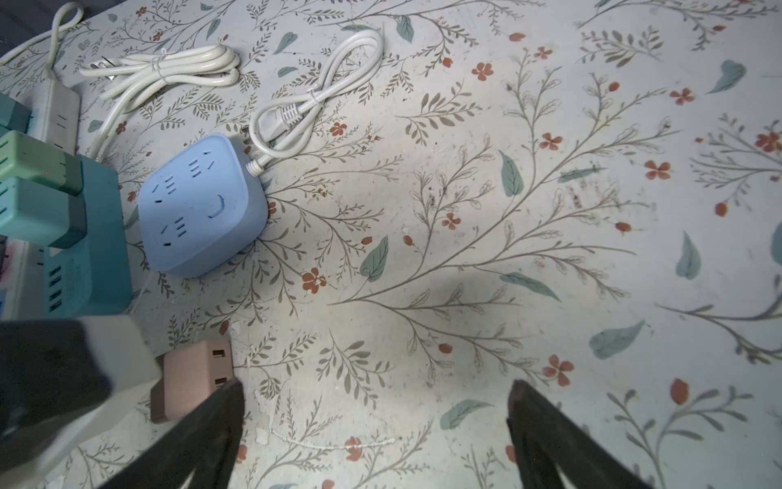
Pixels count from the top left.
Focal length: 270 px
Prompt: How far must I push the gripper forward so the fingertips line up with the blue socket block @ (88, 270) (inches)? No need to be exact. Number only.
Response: 5

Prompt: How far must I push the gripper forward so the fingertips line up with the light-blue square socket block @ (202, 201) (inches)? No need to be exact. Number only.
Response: 6

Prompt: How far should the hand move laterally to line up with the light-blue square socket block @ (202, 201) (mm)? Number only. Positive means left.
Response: 136

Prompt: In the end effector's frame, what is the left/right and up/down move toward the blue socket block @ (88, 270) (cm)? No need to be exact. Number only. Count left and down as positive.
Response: (24, 4)

